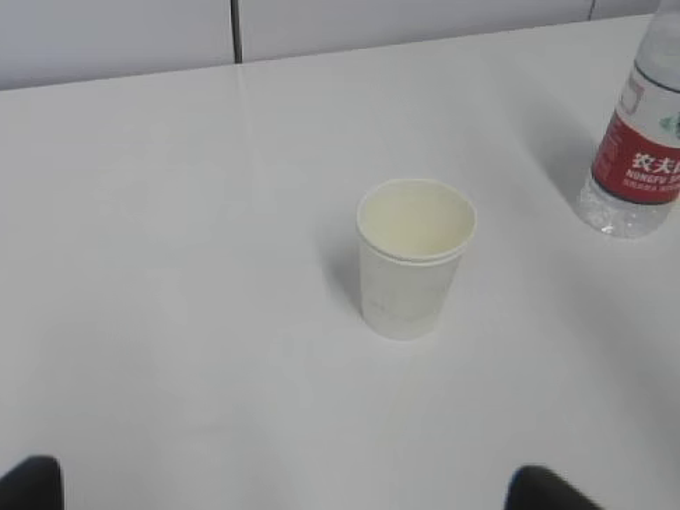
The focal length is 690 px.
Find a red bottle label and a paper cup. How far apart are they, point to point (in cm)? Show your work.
Red bottle label: at (658, 132), depth: about 45.4 cm
Paper cup: at (414, 222), depth: about 44.4 cm
Offset across the image: about 17.2 cm
Depth offset = 45.4 - 44.4 = 1.0 cm
Straight-line distance = sqrt(offset across the image^2 + depth offset^2) = sqrt(17.2^2 + 1.0^2) = 17.2 cm
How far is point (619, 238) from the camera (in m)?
0.514
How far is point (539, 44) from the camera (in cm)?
72.1
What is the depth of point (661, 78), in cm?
43.8
